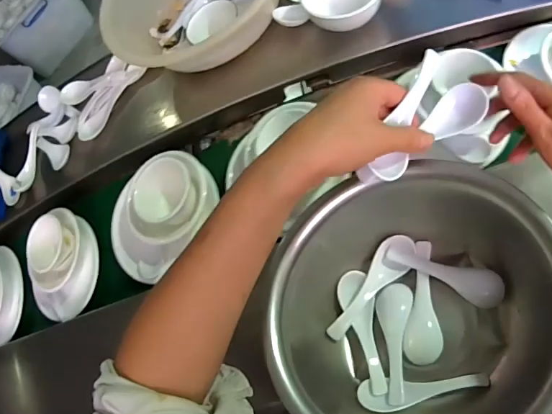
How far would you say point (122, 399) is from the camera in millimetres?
267

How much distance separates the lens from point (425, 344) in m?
0.375

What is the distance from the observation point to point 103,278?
67.9cm

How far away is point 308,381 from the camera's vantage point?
0.389 m

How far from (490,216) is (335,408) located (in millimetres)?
236

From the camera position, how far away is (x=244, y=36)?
515 mm

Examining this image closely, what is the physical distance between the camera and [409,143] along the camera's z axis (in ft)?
1.001

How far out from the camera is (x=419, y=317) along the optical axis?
0.387m

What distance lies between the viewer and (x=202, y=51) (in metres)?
0.509

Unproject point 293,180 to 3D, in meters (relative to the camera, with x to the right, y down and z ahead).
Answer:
(0.011, -0.016, 0.276)

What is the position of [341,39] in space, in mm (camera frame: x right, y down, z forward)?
(78, -225, 565)

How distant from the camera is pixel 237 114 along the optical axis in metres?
0.583

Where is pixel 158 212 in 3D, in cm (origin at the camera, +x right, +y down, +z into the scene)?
(-14.9, 0.6, 54.6)
